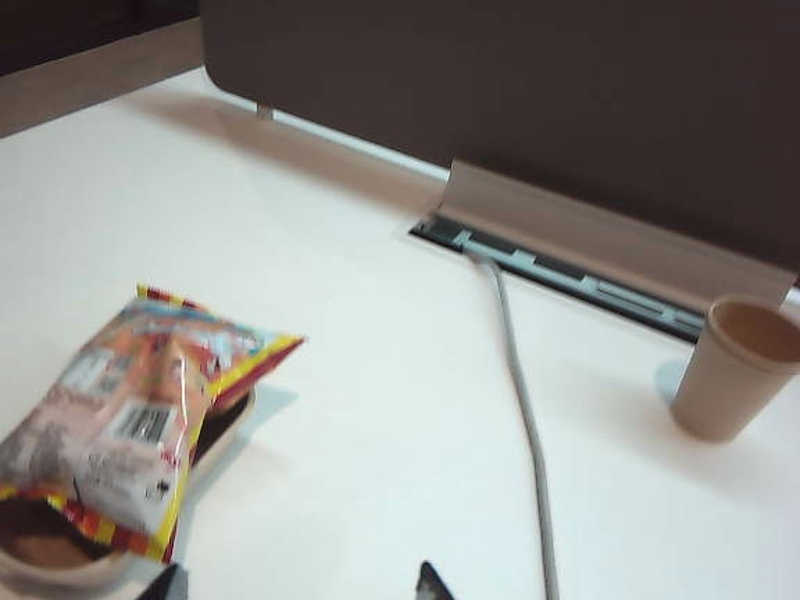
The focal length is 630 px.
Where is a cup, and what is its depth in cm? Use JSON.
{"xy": [746, 357], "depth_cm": 44.0}
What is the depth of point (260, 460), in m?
0.46
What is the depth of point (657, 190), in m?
0.65
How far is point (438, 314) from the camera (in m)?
0.60
